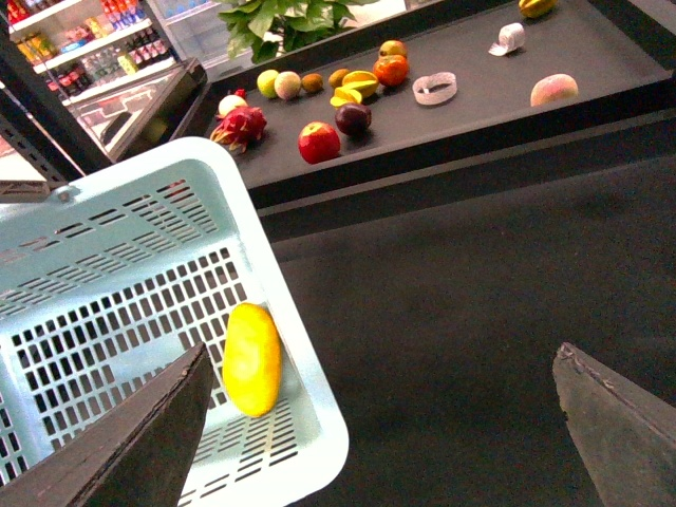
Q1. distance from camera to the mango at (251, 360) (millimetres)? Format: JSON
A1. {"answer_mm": 434}

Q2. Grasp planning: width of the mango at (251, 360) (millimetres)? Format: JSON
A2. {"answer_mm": 61}

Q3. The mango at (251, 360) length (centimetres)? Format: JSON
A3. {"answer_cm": 11.8}

